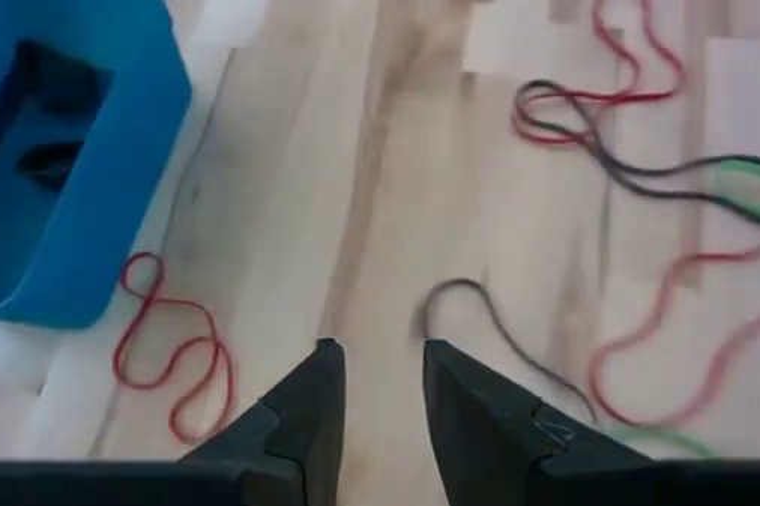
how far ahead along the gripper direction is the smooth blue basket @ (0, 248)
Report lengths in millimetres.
about 166 millimetres
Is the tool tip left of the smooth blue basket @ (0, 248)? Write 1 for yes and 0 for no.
0
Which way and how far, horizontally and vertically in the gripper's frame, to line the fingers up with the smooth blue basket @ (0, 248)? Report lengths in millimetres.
205 millimetres left and 24 millimetres down
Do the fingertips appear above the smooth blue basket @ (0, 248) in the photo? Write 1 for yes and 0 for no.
0
